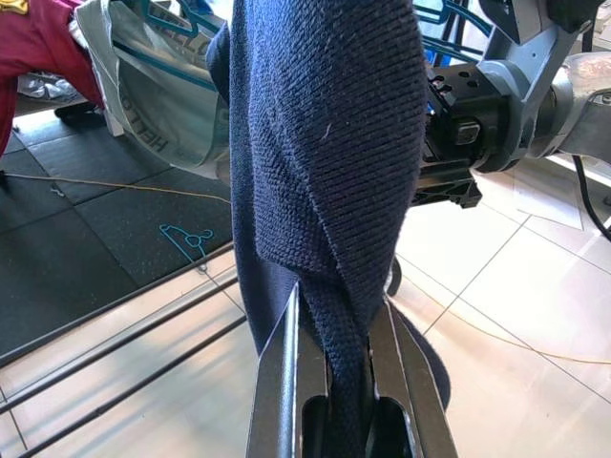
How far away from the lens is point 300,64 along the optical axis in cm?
6.9

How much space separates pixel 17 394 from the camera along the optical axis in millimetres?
889

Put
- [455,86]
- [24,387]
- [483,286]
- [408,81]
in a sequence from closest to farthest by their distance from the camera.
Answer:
[408,81] < [455,86] < [24,387] < [483,286]

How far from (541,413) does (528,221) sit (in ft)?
2.642

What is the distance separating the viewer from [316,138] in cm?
6.7

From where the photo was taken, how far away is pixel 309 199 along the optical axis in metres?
0.070

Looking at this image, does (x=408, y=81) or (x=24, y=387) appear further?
(x=24, y=387)

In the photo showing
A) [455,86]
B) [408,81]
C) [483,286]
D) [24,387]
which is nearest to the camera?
[408,81]

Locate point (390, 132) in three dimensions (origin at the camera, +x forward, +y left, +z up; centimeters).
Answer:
(6.5, -1.4, 1.6)

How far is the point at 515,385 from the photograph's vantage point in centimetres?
105.2

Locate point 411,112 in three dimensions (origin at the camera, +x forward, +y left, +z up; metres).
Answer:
(0.065, -0.017, 0.019)

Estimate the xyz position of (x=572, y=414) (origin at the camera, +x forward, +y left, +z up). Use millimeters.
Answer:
(1010, -693, -495)

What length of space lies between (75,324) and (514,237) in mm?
1508

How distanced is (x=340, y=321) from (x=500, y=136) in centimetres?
18.4

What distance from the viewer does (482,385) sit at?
3.427 ft

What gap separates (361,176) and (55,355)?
3.781 feet

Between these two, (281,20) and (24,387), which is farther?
(24,387)

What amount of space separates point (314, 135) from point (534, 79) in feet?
0.589

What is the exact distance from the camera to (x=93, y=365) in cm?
95.6

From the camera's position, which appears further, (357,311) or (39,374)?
(39,374)

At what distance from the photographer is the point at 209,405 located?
0.920m

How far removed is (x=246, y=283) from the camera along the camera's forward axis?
0.466 ft
